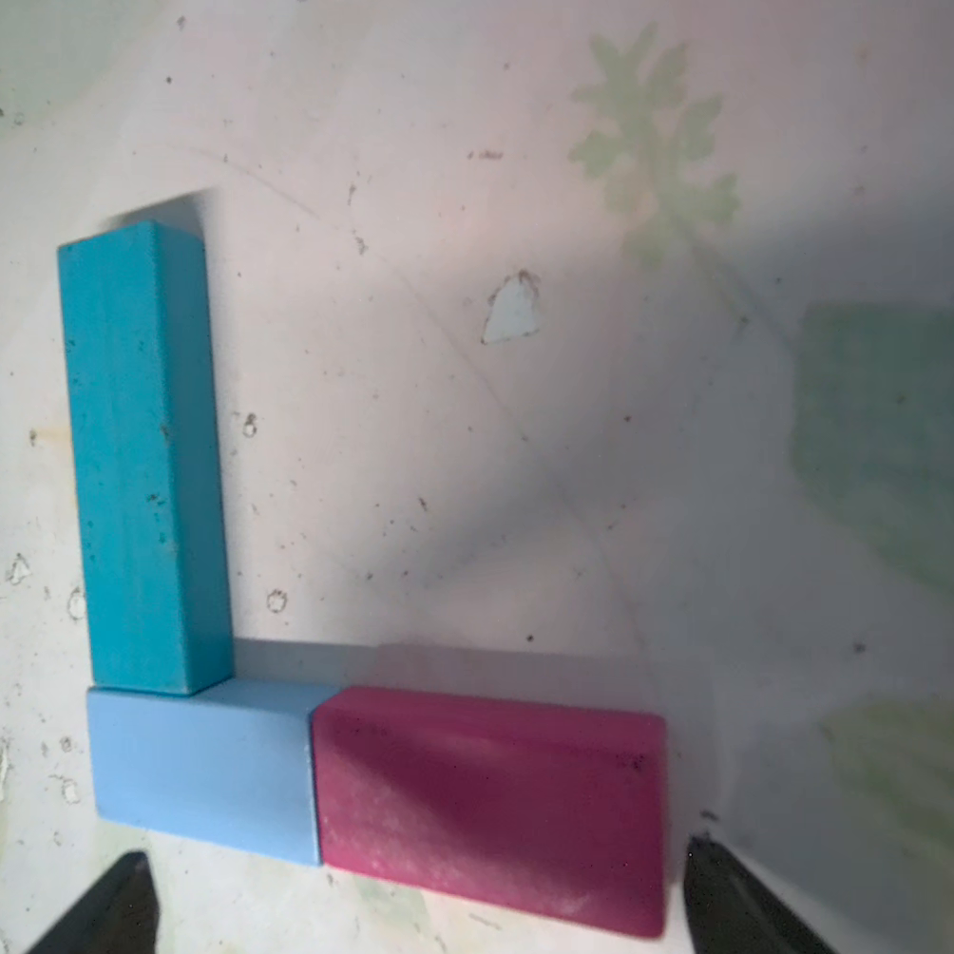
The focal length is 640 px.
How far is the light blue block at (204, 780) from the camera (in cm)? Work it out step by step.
True size: about 3.0 cm
Endpoints: (199, 841), (214, 686)
Size in the image = sqrt((214 - 199)^2 + (841 - 686)^2) = 156 px
Distance from the camera = focal length * true size / size in the image = 640 * 3.0 / 156 = 12.3 cm
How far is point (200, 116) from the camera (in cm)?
13.6
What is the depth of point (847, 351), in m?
0.09
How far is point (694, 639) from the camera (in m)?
0.10
